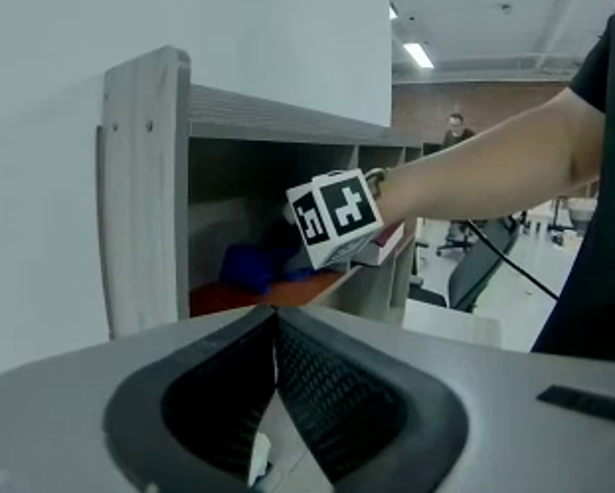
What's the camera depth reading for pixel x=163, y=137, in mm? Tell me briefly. It's roughly 180 millimetres from the lens.
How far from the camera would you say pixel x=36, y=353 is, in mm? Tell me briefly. Around 239 millimetres.
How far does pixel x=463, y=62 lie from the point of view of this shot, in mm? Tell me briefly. That's 4359 millimetres.
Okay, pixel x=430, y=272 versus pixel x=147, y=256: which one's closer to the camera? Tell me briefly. Pixel x=147, y=256 is the nearer one.
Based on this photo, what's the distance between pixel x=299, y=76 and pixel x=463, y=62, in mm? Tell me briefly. About 5564 millimetres apart.
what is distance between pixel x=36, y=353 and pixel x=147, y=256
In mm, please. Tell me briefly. That's roughly 179 millimetres.
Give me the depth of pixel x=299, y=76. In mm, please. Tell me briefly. About 493 millimetres.
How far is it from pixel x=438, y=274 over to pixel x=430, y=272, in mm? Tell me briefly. Just about 84 millimetres.
